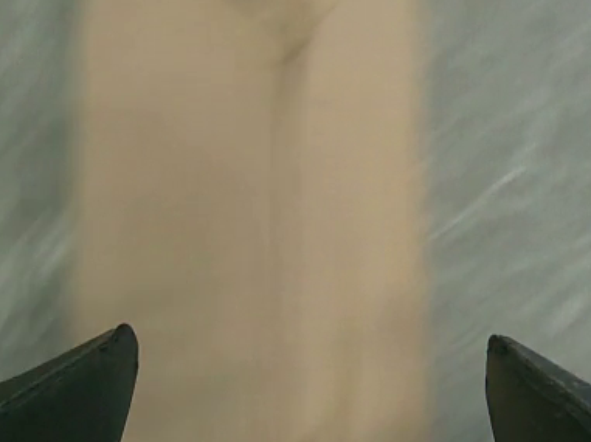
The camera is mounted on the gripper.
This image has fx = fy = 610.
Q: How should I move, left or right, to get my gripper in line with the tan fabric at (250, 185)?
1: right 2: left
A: 2
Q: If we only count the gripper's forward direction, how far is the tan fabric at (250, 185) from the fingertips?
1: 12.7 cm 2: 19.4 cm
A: 2
